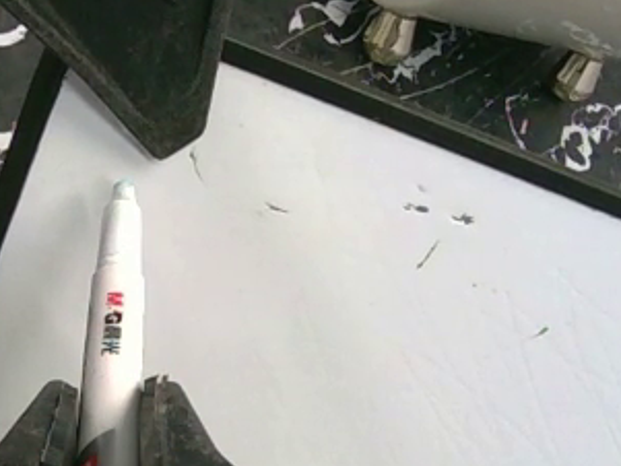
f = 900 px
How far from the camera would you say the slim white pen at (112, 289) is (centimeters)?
around 15 cm
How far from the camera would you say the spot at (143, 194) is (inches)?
around 8 in
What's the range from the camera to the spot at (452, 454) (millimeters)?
around 259 mm
